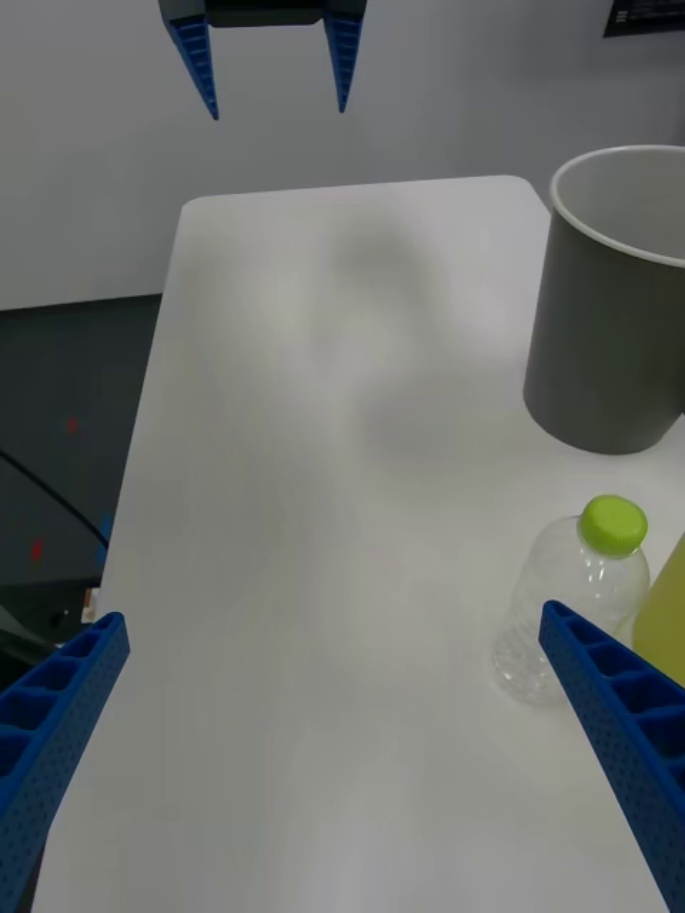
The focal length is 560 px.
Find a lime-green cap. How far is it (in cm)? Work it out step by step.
Pixel: (605, 524)
Edge pixels: (599, 552), (625, 500)
Apparent size = √((625 - 599)² + (552 - 500)²) = 58 px
Real size ≈ 3.0 cm
Distance = focal length × real size / apparent size = 560 × 3.0 / 58 = 29.0 cm
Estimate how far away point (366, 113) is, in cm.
162.4
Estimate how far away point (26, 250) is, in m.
1.833
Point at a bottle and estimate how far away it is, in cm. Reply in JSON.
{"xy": [600, 565], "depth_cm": 29.3}
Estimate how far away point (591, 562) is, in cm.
29.5
